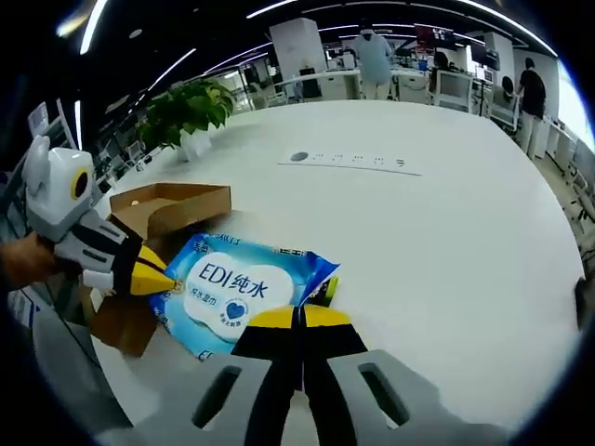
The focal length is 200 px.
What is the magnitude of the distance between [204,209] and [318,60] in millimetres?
5598

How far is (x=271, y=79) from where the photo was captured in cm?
458.0

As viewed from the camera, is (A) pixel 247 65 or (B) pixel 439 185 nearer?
(B) pixel 439 185

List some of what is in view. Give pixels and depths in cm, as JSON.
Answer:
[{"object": "pack", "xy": [232, 288], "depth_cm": 14.9}, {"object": "wide tabletop", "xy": [446, 251], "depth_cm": 18.3}, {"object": "socket strip", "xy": [349, 161], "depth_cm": 36.0}, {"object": "box", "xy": [172, 209], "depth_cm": 20.2}, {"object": "potted plant", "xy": [186, 111], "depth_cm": 48.4}]

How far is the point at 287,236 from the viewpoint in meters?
0.26

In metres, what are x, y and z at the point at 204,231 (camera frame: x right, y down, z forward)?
(-0.161, 0.021, 0.306)

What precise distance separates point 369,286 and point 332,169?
0.760 ft

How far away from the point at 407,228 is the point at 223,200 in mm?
268

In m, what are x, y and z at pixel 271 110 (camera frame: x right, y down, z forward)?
(-0.142, -0.560, 0.886)

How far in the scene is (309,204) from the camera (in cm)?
29.4

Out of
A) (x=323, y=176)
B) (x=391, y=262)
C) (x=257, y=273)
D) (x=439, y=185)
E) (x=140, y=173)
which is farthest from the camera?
(x=140, y=173)

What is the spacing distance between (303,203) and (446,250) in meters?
0.21

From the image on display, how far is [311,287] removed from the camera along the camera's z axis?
0.423ft

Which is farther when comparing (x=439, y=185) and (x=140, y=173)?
(x=140, y=173)

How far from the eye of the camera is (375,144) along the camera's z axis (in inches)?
15.44

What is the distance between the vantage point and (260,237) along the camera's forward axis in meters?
0.27

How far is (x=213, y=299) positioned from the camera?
14.4 centimetres

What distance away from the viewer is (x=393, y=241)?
21.5cm
